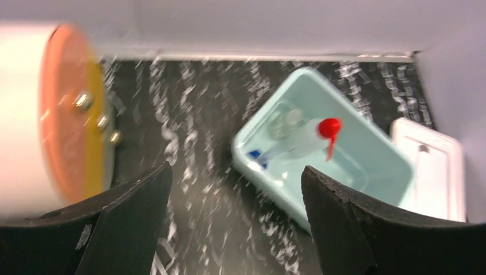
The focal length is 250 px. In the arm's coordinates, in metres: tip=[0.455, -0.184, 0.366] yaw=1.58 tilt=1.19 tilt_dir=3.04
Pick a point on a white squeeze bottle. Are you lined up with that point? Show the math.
White squeeze bottle: at (313, 137)
Where the gripper would land if lowered vertically: (190, 201)
Offset right in the picture ~ 0.205 m
Offset up in the picture ~ 0.109 m
Picture right, in the arm's axes = (cos(yaw), sin(yaw)) = (cos(1.58), sin(1.58)) = (-0.009, 1.000)
Picture up, in the arm's axes = (-sin(yaw), cos(yaw)) = (-1.000, -0.009)
Move = offset right * picture right + offset up * picture up = 0.205 * (-0.009, 1.000) + 0.109 * (-1.000, -0.009) = (-0.111, 0.204) m
New position = tip + move = (0.455, -0.184) + (-0.111, 0.204) = (0.344, 0.020) m
Length of the move = sqrt((-0.111)**2 + 0.204**2) = 0.232 m
Lined up (within 0.02 m)? 0.232 >= 0.02, so no
